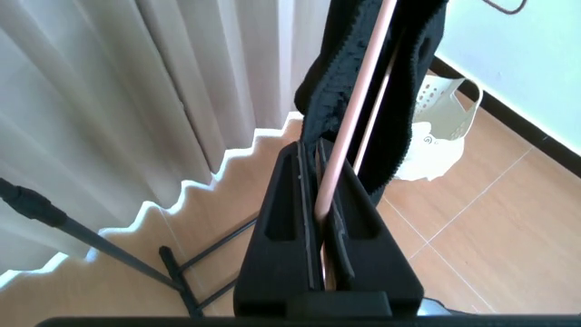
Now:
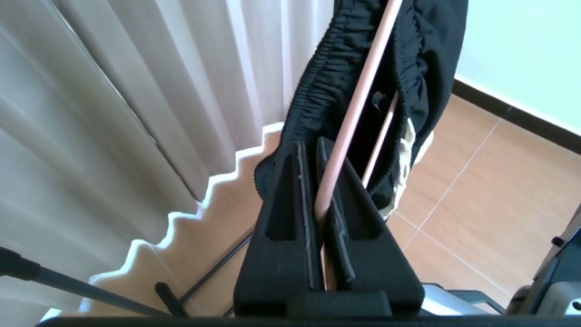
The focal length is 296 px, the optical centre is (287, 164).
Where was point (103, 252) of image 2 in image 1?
[116, 207]
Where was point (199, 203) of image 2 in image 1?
[213, 175]
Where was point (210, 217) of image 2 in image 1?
[221, 191]
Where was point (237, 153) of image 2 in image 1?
[255, 132]
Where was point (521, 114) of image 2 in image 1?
[556, 146]
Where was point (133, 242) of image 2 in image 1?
[144, 203]
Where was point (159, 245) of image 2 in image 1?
[168, 210]
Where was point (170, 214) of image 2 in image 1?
[183, 182]
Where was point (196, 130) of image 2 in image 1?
[225, 103]
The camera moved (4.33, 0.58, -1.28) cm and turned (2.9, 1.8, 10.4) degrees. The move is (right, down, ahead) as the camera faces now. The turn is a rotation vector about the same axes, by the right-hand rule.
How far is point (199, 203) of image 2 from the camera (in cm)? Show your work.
Same point in image 1: (213, 175)
Lens distortion: small
Corrected for the turn = (213, 175) rotated by (-2.9, -1.8, -10.4) degrees = (207, 204)
Disparity in x = 207 − 199 = 8 px, too small to triangulate
Estimated depth ≈ 131.4 cm
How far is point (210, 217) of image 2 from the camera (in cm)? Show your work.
Same point in image 1: (221, 191)
Lens distortion: small
Corrected for the turn = (221, 191) rotated by (-2.9, -1.8, -10.4) degrees = (218, 219)
Disparity in x = 218 − 210 = 8 px, too small to triangulate
Estimated depth ≈ 128.7 cm
